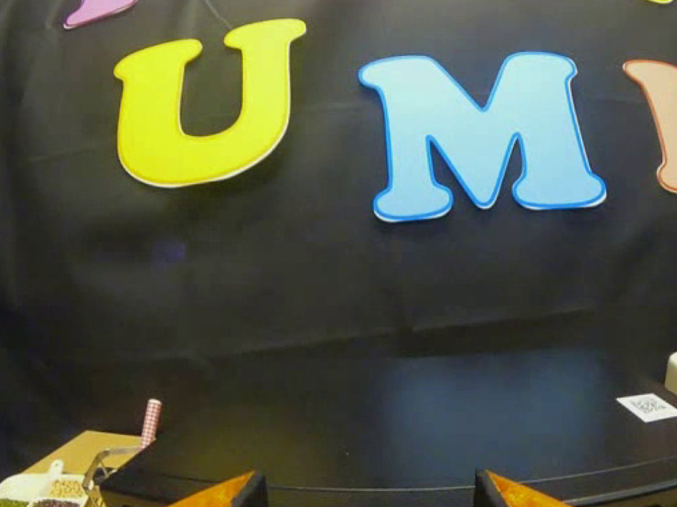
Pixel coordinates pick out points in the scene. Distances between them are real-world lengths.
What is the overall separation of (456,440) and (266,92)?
58.8 cm

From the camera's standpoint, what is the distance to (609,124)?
56.2cm

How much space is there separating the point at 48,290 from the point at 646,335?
990 millimetres

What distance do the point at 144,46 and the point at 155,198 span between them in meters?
0.341

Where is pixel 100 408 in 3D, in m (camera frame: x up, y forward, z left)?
(-0.279, 0.592, 0.406)

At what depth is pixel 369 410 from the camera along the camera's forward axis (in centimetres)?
24.6

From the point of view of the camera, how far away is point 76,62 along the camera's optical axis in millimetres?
626

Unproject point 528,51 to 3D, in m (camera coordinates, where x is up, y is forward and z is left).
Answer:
(0.394, 0.581, -0.294)

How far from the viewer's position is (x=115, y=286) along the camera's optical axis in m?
0.598

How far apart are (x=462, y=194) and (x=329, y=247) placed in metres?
0.206

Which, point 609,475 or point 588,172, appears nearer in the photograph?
point 609,475

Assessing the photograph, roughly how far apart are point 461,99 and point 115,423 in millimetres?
799

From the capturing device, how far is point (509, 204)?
1.895ft

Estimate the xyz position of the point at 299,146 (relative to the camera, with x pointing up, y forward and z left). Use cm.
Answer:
(17.8, 60.2, 5.8)

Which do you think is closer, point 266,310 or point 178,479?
point 178,479

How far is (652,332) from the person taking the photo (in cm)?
54.9

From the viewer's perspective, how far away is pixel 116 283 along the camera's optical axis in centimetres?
59.8

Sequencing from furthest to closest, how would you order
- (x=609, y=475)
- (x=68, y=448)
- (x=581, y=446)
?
(x=68, y=448)
(x=581, y=446)
(x=609, y=475)

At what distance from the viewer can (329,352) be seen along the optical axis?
1.941ft

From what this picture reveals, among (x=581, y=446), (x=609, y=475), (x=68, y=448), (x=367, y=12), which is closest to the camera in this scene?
(x=609, y=475)

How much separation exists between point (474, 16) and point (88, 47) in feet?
2.314

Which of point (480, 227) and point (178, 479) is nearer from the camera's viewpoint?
point (178, 479)

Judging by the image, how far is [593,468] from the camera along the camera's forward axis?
136 mm
